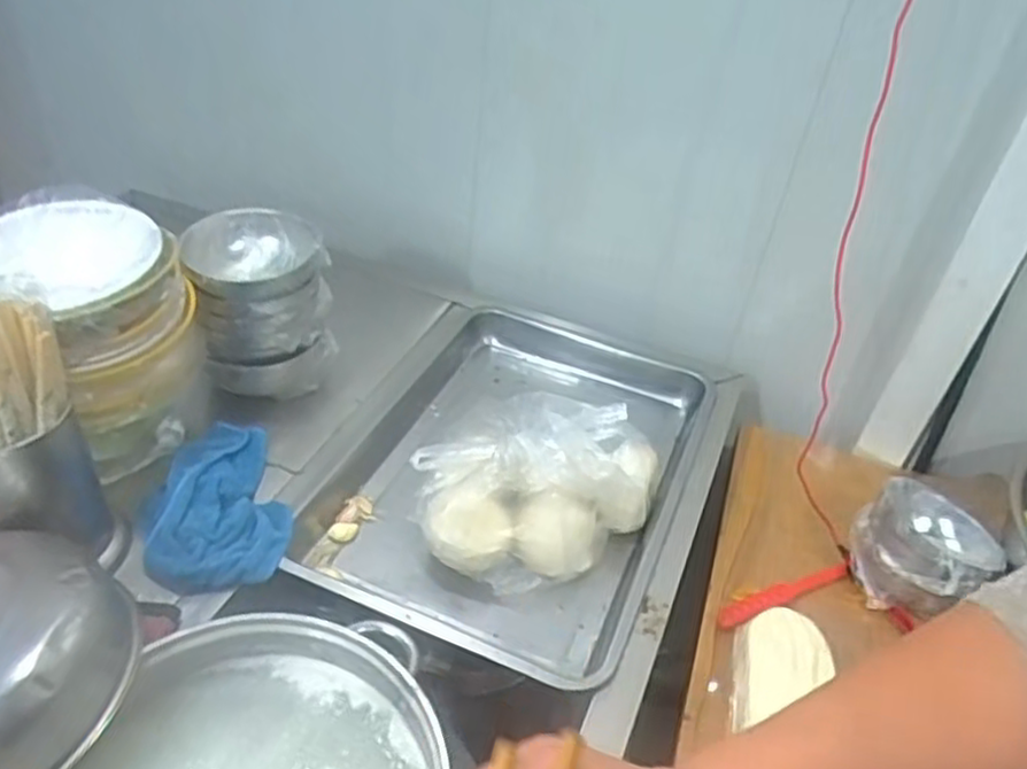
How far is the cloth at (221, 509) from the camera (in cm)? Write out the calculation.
Endpoints: (218, 422), (218, 591)
True size ≈ 16.4 cm
Apparent size = 591 − 422 = 169 px
Focal length ≈ 800 px
Distance from the camera = focal length × true size ÷ apparent size = 800 × 16.4 ÷ 169 = 77.6 cm
